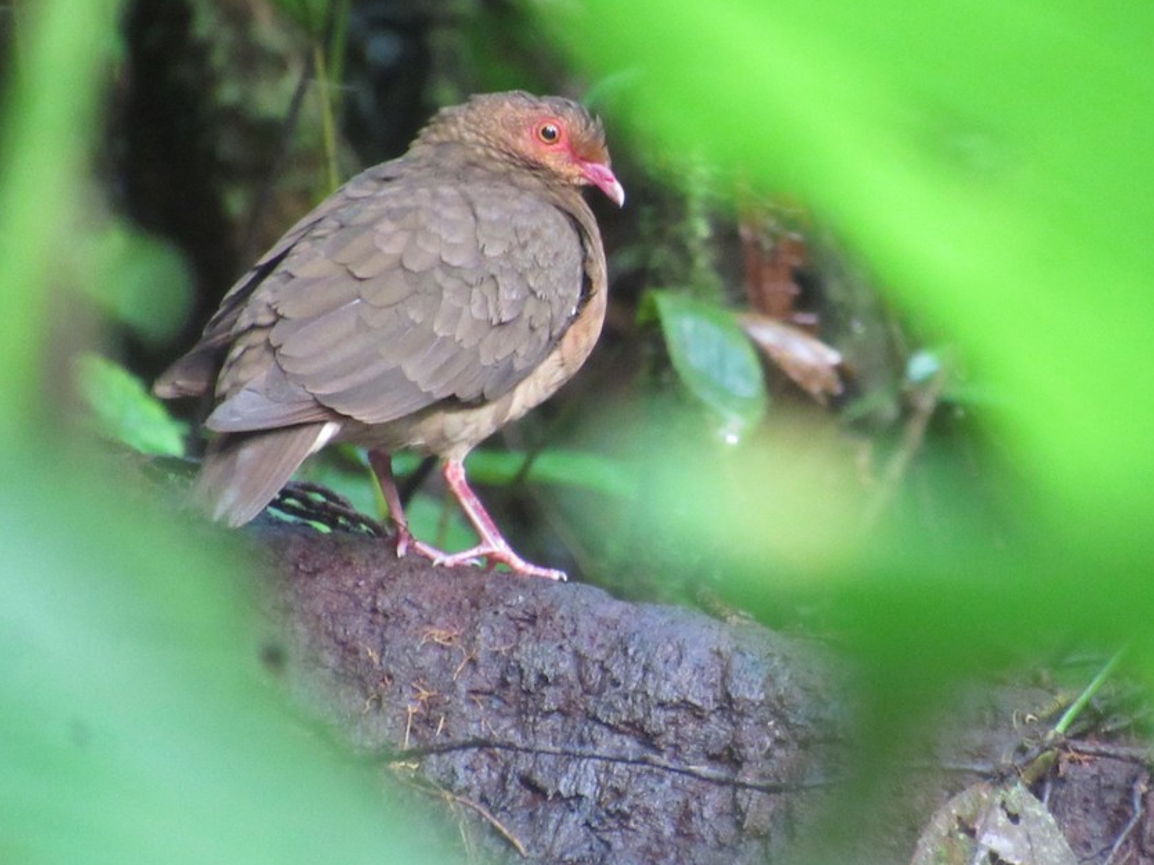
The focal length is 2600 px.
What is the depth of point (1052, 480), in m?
0.396
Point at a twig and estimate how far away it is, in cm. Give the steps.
Pixel: (615, 759)
Edge pixels: (382, 754), (840, 782)
Span in pixels = √((840 - 382)² + (782 - 754)²) = 459 px
Real span ≈ 15.2 cm
Distance from the camera = focal length × real span / span in pixels = 2600 × 15.2 / 459 = 86.1 cm
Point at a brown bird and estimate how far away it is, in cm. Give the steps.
Pixel: (411, 312)
Edge pixels: (201, 504), (603, 136)
Span in pixels = √((603 - 201)² + (504 - 136)²) = 545 px
Real span ≈ 20.1 cm
Distance from the camera = focal length × real span / span in pixels = 2600 × 20.1 / 545 = 95.9 cm
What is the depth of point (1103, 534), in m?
0.397
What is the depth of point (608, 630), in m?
0.893
